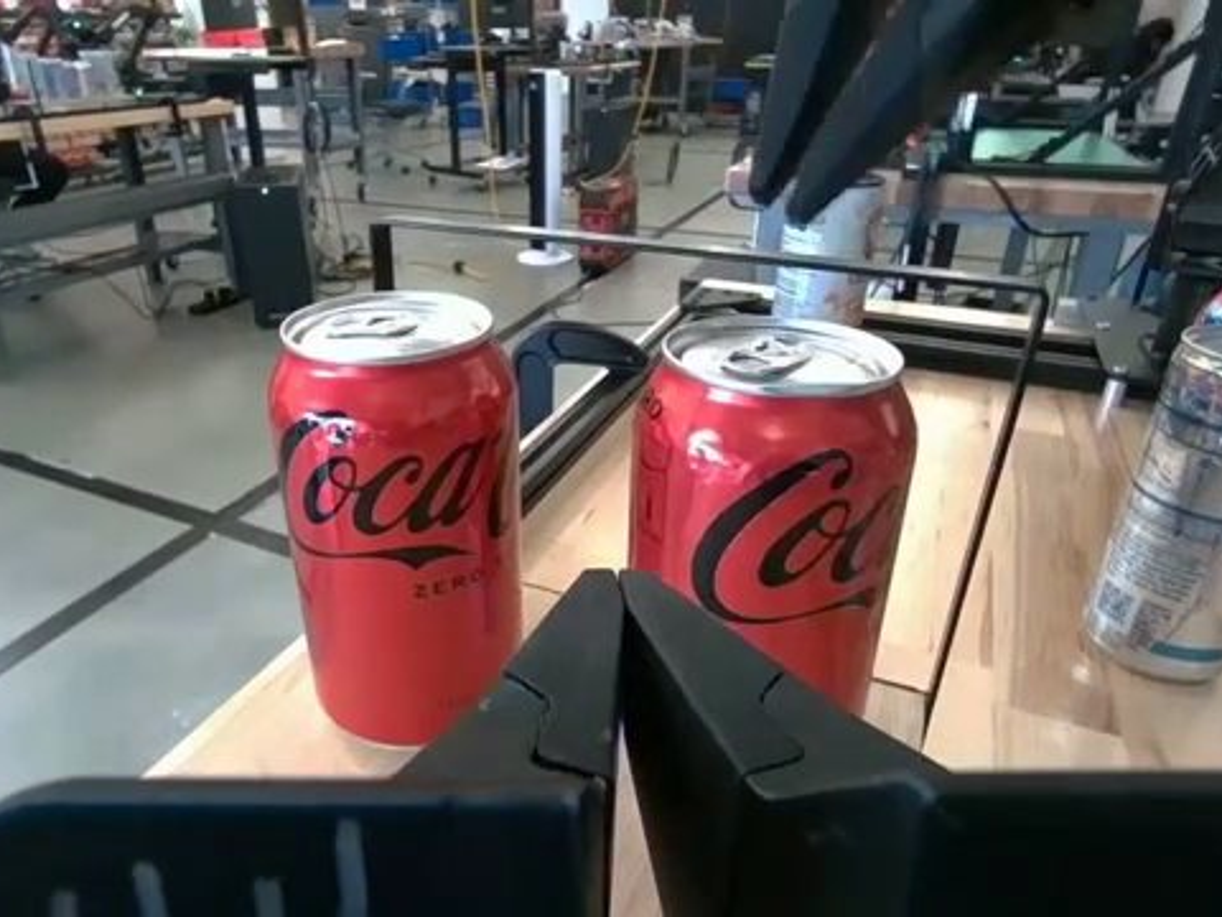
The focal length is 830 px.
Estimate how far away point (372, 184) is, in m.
5.55
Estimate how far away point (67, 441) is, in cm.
252.5
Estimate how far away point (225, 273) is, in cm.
388.2
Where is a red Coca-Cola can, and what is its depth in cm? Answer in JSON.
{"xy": [395, 383], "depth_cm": 19.2}
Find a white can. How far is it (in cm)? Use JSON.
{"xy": [821, 294], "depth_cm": 51.4}
